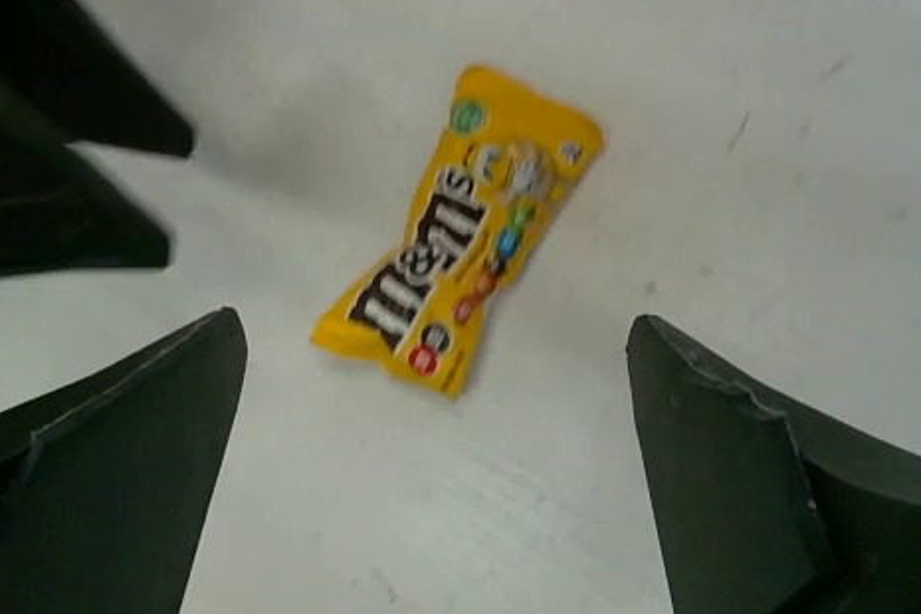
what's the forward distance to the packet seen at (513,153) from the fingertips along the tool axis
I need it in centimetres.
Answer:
Roughly 13.7 centimetres
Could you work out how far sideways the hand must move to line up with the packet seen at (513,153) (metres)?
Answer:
Right by 0.023 metres
